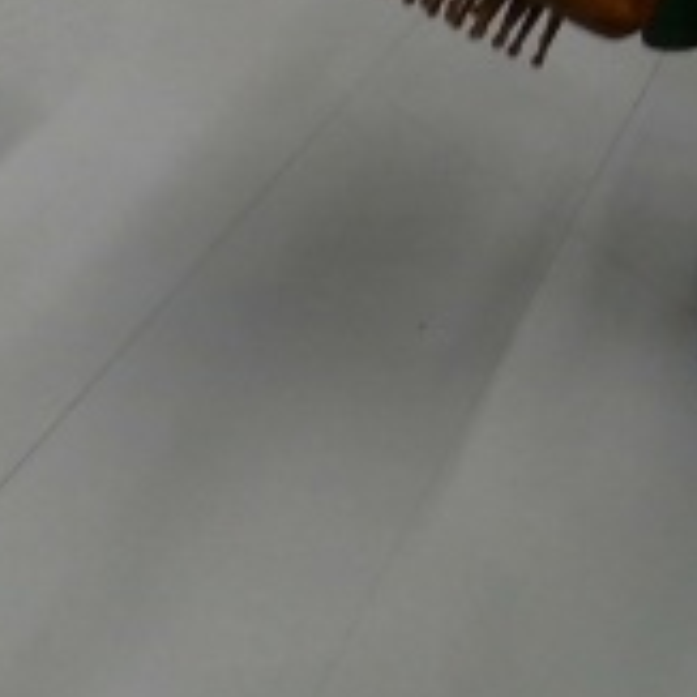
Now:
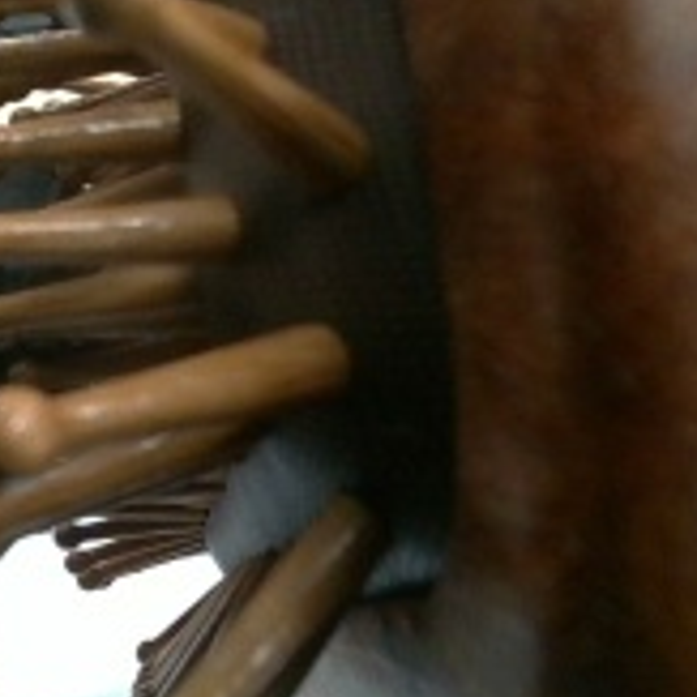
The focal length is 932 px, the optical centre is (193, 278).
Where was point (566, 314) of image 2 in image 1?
moved
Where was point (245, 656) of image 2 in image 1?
moved
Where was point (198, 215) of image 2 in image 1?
moved
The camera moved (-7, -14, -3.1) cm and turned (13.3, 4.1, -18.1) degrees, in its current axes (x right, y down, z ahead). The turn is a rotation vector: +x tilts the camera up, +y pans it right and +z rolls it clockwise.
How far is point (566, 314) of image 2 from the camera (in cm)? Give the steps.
Same point in image 1: it moved, so can't triangulate
Estimated depth: about 5.1 cm
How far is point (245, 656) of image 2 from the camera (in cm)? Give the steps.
Same point in image 1: it moved, so can't triangulate
Estimated depth: about 6.8 cm
